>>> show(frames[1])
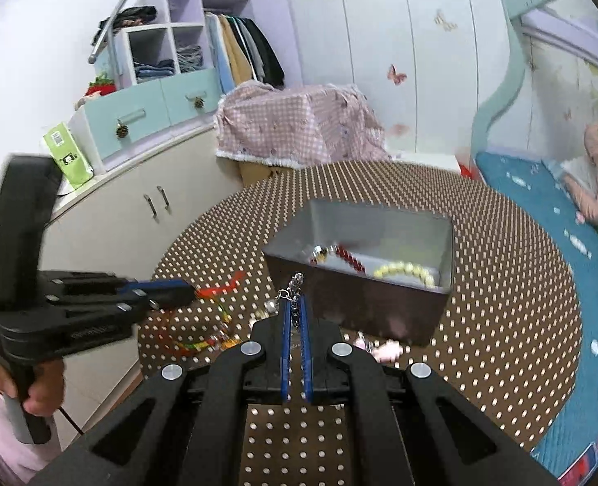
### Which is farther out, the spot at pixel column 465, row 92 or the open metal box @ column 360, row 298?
the spot at pixel column 465, row 92

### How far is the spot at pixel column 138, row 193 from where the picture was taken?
77.8 centimetres

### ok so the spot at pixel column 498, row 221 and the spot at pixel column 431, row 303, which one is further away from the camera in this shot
the spot at pixel column 498, row 221

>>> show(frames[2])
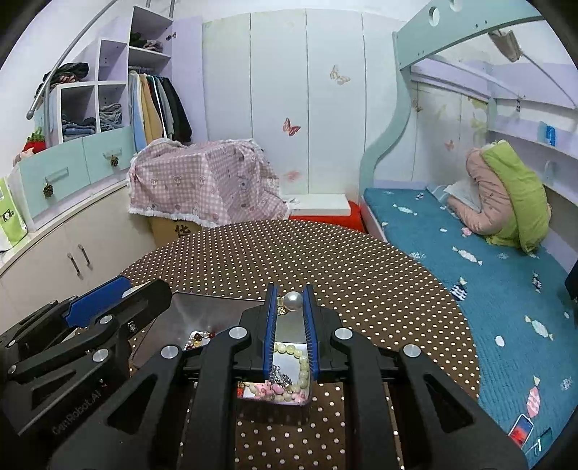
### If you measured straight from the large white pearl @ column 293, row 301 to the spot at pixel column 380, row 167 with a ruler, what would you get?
155.3 centimetres

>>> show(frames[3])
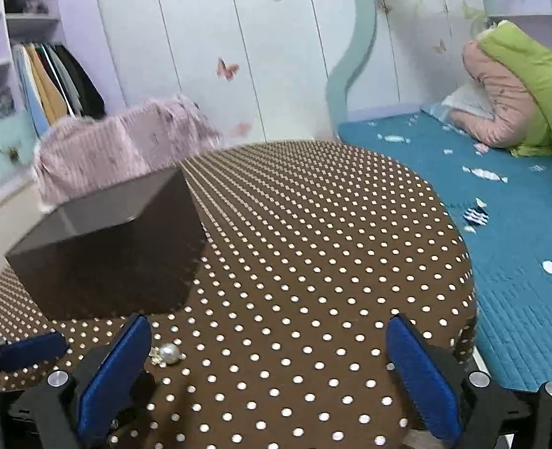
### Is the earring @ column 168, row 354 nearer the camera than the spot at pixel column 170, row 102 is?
yes

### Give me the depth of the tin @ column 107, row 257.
15.7 centimetres

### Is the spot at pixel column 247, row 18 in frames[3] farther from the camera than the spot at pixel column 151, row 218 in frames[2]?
yes

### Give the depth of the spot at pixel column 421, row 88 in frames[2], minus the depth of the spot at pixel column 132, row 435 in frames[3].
100.0 centimetres

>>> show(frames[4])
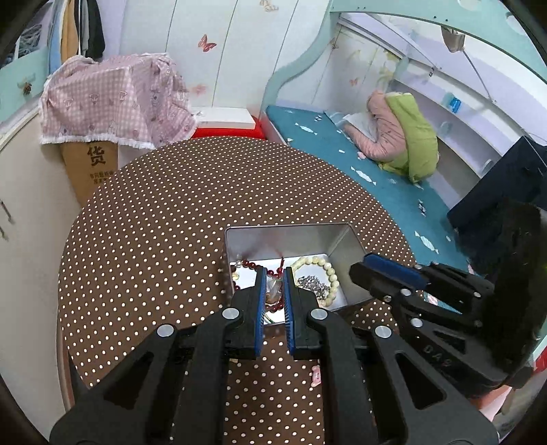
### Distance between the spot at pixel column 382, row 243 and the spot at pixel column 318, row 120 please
141.1 centimetres

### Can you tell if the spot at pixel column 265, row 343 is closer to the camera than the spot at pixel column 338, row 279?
yes

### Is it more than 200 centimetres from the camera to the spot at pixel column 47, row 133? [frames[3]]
no

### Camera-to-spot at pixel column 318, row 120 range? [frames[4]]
146.7 centimetres

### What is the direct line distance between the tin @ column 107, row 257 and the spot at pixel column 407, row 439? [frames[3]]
17.7 centimetres

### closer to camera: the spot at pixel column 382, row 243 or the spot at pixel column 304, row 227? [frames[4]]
the spot at pixel column 304, row 227

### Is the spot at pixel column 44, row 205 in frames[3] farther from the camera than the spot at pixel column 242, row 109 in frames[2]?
no

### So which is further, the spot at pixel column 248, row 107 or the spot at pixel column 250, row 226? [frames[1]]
the spot at pixel column 248, row 107

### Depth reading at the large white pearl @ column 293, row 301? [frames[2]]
12.1 centimetres

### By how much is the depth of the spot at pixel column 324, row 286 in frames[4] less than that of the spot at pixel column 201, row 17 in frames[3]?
104.4 centimetres

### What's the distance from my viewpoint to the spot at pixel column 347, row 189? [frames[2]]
156.5 centimetres

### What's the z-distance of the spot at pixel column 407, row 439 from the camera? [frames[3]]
8.6 centimetres

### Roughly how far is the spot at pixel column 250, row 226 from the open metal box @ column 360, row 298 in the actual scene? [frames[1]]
22.7 centimetres

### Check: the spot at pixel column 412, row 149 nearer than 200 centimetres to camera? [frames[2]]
yes

